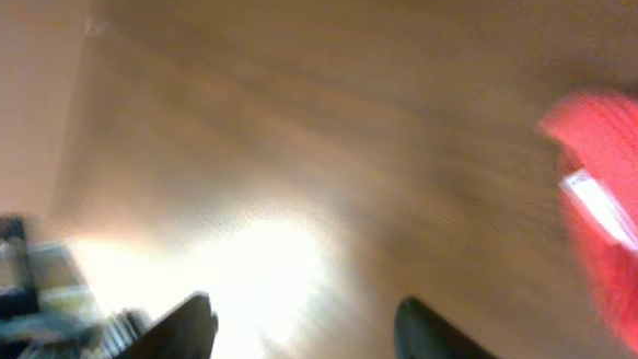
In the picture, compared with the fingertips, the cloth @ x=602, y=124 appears higher.
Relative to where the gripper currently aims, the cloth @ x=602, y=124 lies 135 mm to the right and 29 mm up.
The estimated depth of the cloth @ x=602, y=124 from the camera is 159 mm.
